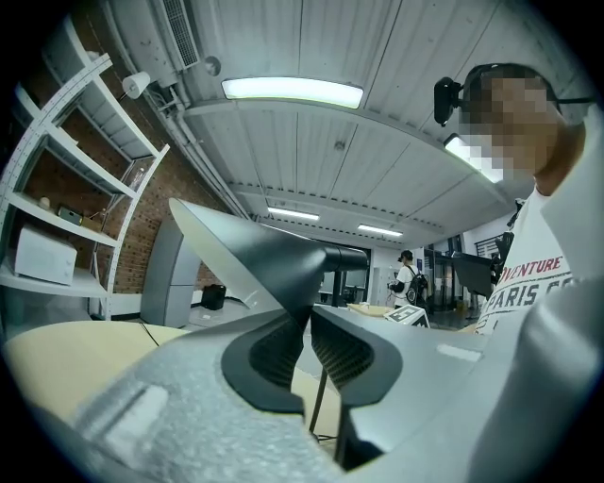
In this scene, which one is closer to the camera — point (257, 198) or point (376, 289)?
point (257, 198)

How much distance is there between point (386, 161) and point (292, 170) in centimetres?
154.2

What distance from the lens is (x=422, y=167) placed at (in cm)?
159.4

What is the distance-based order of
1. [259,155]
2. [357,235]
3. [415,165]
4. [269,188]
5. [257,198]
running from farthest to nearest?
1. [357,235]
2. [257,198]
3. [269,188]
4. [259,155]
5. [415,165]

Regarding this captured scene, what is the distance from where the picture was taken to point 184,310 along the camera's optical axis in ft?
5.089

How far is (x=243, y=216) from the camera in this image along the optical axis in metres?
3.823

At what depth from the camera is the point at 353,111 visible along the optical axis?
1059 millimetres

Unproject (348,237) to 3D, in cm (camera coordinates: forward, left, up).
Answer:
(475.9, -161.2, 7.9)

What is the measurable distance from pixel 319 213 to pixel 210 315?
3518 mm

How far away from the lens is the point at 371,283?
4500mm

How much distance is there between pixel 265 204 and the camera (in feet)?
12.235

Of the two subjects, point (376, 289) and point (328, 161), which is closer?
point (328, 161)

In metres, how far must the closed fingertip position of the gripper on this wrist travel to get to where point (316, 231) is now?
4.748

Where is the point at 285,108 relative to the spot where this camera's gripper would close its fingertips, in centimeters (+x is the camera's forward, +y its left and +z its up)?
(104.1, 17.7, 140.0)

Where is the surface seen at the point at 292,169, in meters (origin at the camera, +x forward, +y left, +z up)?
(2.358, 0.173, 1.243)

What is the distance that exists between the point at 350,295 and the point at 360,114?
4819 millimetres

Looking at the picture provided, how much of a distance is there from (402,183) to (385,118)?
128.1 cm

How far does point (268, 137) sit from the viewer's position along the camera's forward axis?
1750 millimetres

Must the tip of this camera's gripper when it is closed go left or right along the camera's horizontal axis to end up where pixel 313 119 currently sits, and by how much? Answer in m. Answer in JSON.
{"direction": "right", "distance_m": 0.135}

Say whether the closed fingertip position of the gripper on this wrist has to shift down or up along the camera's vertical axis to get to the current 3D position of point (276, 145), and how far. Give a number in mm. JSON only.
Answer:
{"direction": "up", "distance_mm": 1458}

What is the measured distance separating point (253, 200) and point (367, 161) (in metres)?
2.906

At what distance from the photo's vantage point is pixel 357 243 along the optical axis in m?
4.750

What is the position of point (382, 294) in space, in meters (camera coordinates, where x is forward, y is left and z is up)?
(3.953, -2.535, -1.741)

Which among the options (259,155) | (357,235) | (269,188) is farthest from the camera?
(357,235)

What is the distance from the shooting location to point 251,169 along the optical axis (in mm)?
2492

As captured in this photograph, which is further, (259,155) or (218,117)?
(259,155)

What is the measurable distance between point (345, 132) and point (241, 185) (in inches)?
98.03
